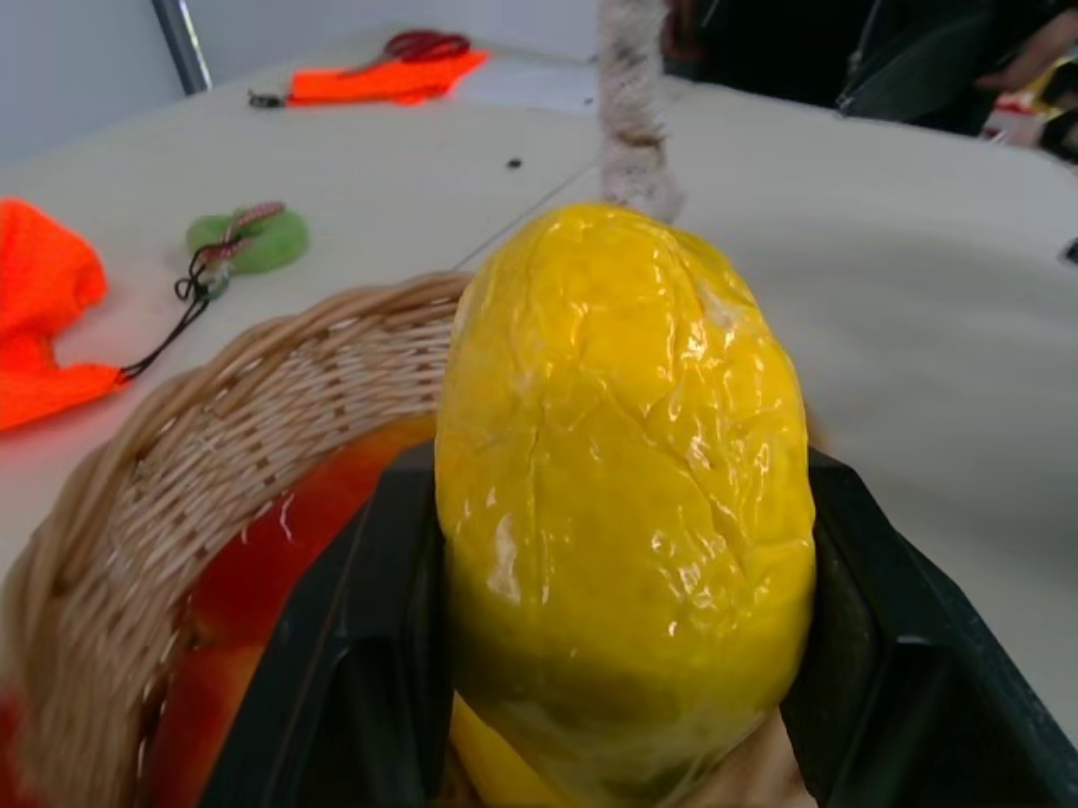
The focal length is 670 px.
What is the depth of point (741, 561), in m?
0.063
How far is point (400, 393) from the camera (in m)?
0.244
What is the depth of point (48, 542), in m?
0.148
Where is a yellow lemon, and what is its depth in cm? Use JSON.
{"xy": [625, 504], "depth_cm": 6.2}
